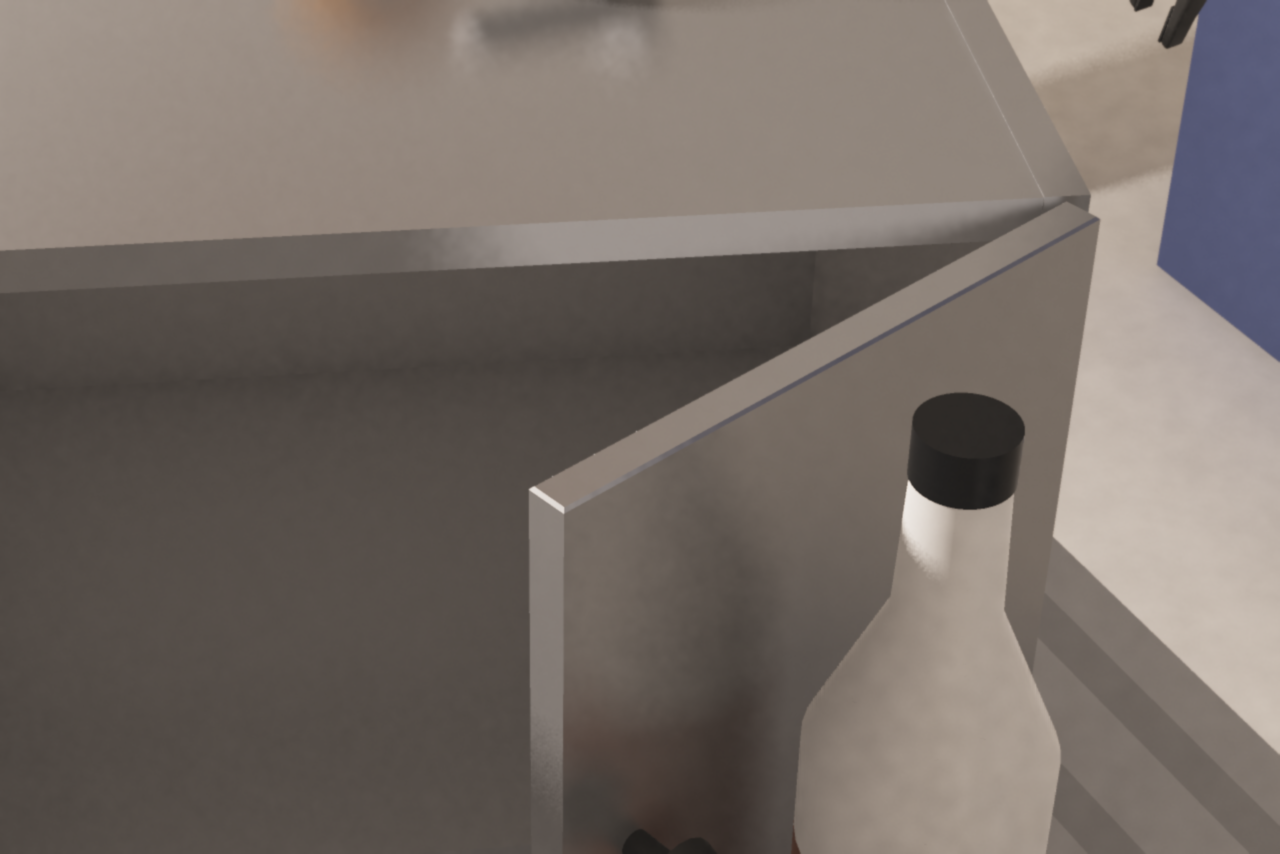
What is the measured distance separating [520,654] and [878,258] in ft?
0.723

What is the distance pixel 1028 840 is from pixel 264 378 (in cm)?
55.4

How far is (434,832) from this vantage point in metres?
0.939

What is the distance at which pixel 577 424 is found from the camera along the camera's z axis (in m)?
1.150

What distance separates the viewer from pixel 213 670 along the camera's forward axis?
3.311 ft

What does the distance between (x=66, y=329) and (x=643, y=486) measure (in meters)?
0.539

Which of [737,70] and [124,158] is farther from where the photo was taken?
[737,70]

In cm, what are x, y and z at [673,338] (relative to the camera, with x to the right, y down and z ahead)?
(1.6, -4.2, 119.4)

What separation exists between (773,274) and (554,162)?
384 mm

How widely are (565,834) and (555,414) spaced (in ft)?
1.453

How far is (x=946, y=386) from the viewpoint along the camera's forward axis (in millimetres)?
767

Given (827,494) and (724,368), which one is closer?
(827,494)

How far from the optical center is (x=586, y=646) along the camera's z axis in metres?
0.695

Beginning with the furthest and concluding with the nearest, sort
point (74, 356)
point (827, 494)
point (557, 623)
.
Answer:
point (74, 356) > point (827, 494) > point (557, 623)

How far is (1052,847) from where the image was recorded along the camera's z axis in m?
0.960

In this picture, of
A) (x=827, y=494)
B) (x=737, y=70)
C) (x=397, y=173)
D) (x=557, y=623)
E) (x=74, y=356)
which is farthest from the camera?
(x=74, y=356)

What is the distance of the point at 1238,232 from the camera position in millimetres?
2397

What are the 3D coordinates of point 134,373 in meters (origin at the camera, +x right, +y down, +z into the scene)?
(-0.235, -0.025, 1.166)

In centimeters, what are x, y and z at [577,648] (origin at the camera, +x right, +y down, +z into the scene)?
(-1.7, 6.1, 69.3)

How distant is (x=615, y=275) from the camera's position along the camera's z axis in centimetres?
116.9

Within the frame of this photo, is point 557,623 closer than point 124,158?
Yes

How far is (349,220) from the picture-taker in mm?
775

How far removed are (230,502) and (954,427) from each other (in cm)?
50.6
